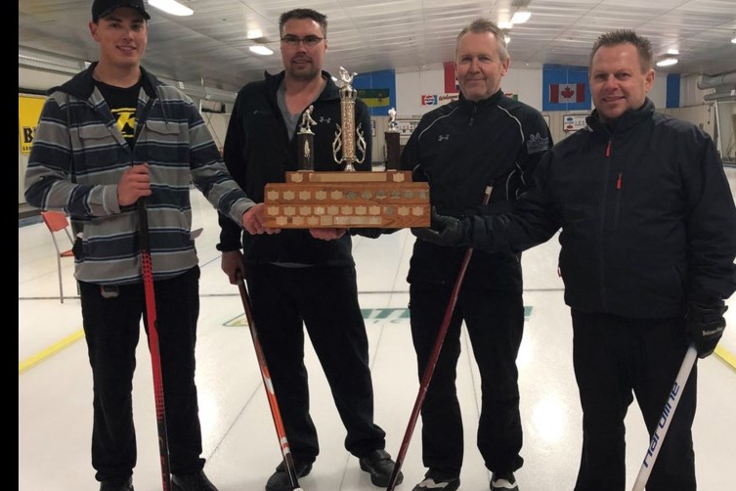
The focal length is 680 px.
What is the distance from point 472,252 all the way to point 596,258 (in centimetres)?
48

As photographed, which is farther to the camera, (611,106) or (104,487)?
(104,487)

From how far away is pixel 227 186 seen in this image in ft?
8.24

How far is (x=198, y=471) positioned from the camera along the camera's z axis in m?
2.67

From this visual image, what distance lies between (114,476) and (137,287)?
75 centimetres

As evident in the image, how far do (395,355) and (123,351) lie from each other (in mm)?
2365

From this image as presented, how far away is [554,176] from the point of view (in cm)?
221

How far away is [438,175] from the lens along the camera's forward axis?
2.47m

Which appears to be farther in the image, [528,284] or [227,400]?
[528,284]

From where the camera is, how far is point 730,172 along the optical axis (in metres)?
20.3

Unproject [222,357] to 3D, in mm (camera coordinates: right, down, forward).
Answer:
(-990, 762, 4618)

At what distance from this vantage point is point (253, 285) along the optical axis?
2732 millimetres

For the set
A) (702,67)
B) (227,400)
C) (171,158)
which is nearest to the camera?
(171,158)

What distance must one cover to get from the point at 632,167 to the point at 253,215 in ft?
3.98

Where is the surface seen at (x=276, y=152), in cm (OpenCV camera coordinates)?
(-35, -35, 260)

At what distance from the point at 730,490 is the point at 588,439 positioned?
2.68ft

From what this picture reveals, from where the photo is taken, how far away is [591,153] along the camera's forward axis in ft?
6.99

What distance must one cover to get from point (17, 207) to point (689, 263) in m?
1.85

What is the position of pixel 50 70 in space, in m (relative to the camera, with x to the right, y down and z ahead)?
(-5.91, -3.24, 12.87)

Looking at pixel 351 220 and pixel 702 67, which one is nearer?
pixel 351 220

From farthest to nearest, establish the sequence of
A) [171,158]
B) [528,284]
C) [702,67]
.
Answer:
[702,67] → [528,284] → [171,158]

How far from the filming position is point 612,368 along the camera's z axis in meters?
2.19

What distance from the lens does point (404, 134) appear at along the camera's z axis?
13935mm
